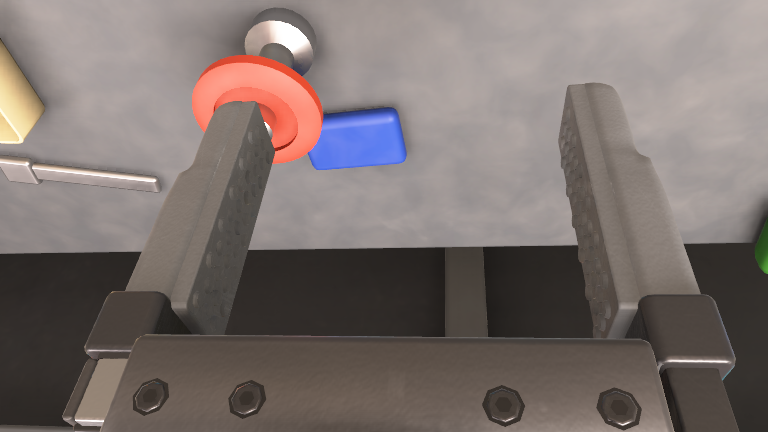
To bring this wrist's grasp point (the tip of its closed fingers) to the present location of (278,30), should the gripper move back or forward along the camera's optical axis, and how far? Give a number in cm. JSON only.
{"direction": "forward", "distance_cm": 26.7}

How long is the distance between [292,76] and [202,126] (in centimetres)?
7.9

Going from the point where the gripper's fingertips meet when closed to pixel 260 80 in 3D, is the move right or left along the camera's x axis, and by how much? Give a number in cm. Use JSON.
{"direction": "left", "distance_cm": 8.2}

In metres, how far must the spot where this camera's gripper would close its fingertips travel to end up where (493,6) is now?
0.30

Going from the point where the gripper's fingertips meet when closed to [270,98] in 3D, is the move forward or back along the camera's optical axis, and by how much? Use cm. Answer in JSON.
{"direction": "forward", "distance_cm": 22.3}

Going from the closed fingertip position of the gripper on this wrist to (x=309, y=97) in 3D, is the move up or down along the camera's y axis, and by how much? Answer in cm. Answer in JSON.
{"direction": "up", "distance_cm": 5.3}

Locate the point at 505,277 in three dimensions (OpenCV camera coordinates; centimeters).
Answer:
(23.5, 11.9, 105.6)

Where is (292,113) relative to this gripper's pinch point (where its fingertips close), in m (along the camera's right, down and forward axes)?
(-0.066, -0.045, 0.231)

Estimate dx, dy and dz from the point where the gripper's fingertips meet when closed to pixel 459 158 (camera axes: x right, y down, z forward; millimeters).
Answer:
(65, -31, 382)

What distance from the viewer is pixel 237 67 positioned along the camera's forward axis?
1.092 feet

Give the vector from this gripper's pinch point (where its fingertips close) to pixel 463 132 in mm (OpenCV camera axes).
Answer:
(65, -52, 357)

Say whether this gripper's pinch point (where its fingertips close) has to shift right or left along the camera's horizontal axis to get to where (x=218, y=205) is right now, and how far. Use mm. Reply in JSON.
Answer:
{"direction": "left", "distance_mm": 38}

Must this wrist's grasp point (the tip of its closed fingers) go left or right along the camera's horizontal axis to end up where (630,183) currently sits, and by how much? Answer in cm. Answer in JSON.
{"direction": "right", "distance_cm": 3.7}

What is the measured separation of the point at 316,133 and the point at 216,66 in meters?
0.08

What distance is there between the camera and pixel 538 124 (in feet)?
1.55

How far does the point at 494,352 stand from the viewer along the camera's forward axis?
6.9cm

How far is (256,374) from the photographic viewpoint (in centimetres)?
7.1

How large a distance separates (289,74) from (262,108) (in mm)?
31

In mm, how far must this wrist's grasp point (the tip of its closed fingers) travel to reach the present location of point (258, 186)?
38

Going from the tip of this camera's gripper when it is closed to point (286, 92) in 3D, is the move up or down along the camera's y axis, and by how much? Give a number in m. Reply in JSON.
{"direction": "up", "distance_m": 0.055}
